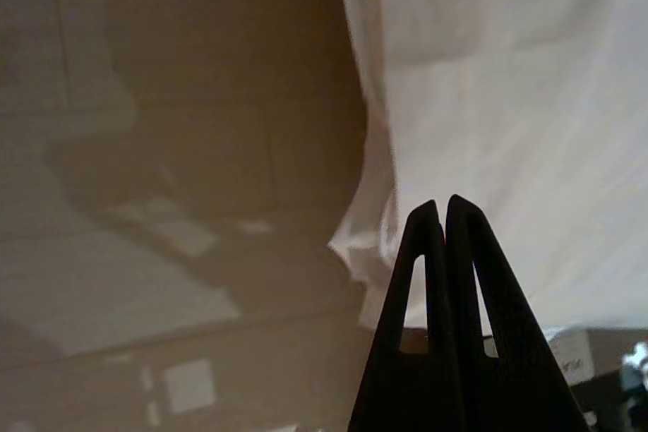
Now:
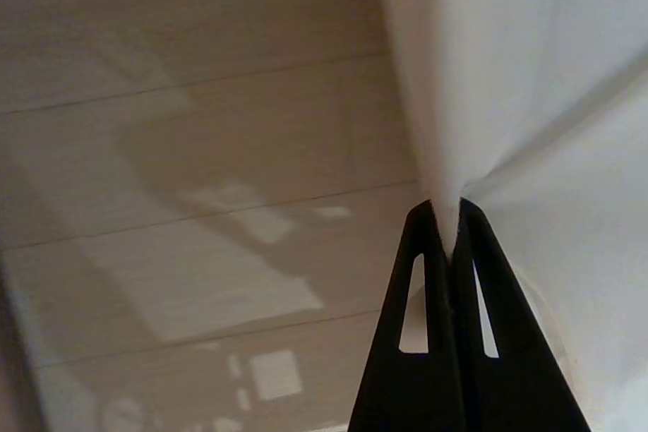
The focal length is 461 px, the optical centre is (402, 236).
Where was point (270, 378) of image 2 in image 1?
[184, 389]
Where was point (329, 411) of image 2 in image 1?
[245, 422]
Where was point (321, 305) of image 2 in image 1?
[239, 314]
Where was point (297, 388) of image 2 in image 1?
[212, 399]
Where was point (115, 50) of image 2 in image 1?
[56, 73]
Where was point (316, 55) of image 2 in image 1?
[245, 91]
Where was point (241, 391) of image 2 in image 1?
[151, 405]
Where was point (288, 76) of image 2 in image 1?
[219, 107]
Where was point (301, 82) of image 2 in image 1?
[231, 113]
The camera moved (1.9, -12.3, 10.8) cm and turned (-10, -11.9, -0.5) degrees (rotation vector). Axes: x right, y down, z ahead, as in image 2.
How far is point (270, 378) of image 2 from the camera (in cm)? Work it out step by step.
Match in image 1: (184, 389)
Lens distortion: small
Corrected for the turn = (184, 389) rotated by (10, 11.9, 0.5) degrees = (297, 295)
Disparity in y = 295 - 378 = -83 px
Pixels from centre = 295 - 236 = 59 px
Depth = (focal length * move down - pixels from centre * move ahead) / disparity = (461 * (-12.3) - 59 * 10.8) / (-83) = (-5670.3 - 637.2) / (-83) = -6307.5 / (-83) = 76.0 cm
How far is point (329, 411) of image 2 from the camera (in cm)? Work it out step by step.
Match in image 1: (245, 422)
Lens distortion: small
Corrected for the turn = (245, 422) rotated by (10, 11.9, 0.5) degrees = (350, 327)
Disparity in y = 327 - 411 = -84 px
Pixels from centre = 327 - 236 = 91 px
Depth = (focal length * move down - pixels from centre * move ahead) / disparity = (461 * (-12.3) - 91 * 10.8) / (-84) = (-5670.3 - 982.8) / (-84) = -6653.1 / (-84) = 79.2 cm
